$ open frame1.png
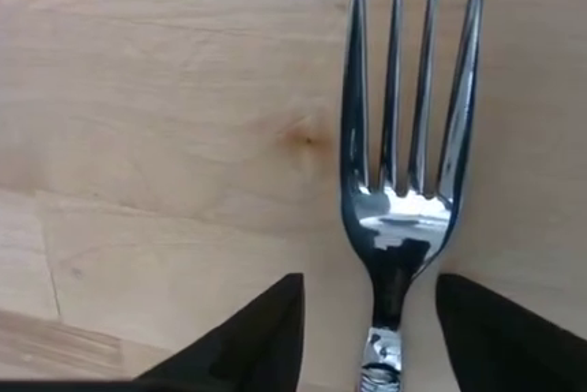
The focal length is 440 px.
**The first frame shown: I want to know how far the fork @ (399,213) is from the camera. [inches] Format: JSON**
{"estimate_in": 3.7}

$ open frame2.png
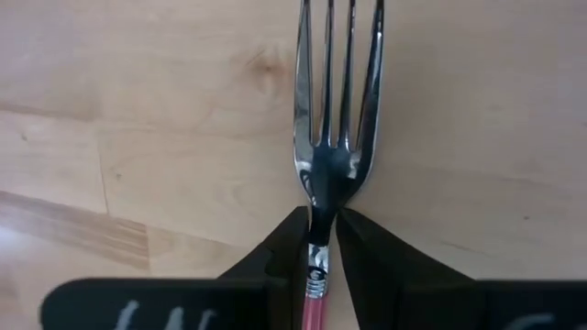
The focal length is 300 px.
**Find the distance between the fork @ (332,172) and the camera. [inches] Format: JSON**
{"estimate_in": 3.8}

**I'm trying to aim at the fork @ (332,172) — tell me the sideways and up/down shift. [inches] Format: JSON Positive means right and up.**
{"right_in": 0.1, "up_in": 0.8}

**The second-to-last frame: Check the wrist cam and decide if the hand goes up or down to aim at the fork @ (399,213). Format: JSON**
{"estimate": "up"}

